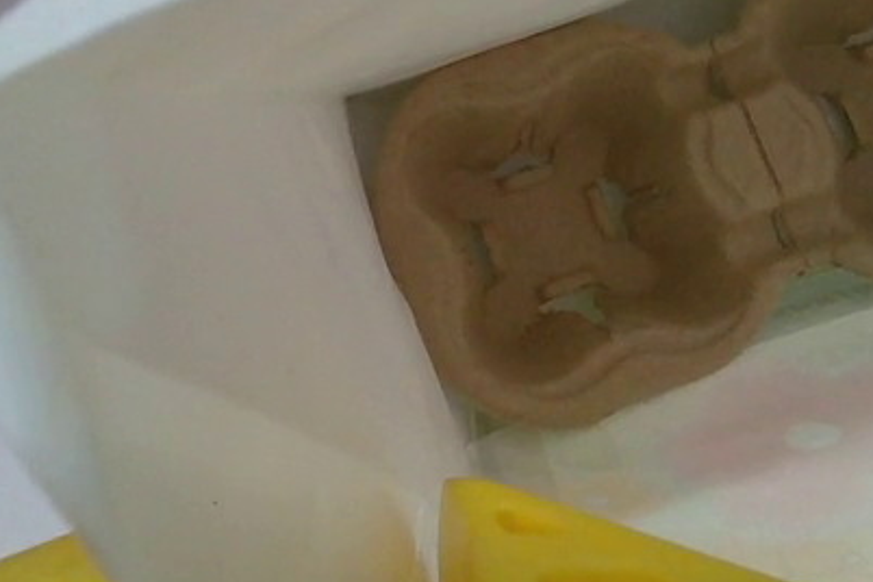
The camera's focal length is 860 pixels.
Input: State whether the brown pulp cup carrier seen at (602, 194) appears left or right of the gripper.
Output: right
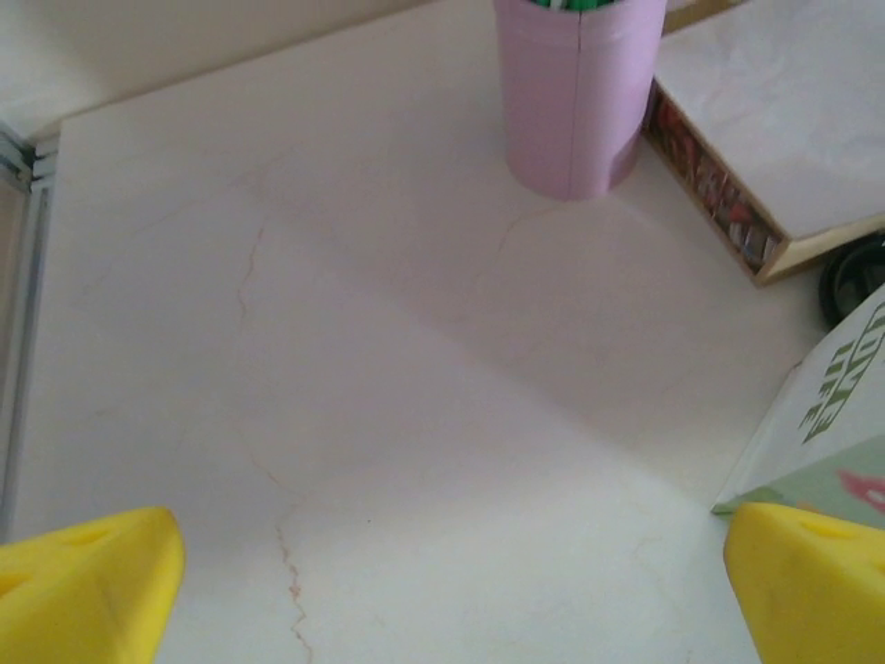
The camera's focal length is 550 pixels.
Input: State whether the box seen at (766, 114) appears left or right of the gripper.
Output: right
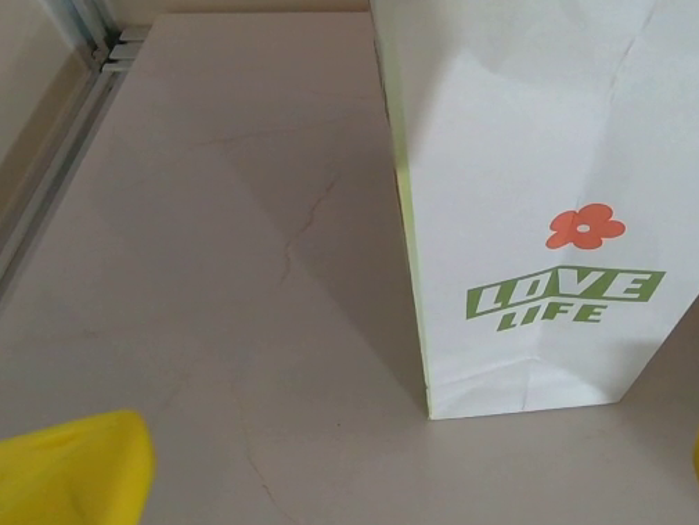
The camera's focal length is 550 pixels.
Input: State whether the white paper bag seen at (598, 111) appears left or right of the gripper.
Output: right
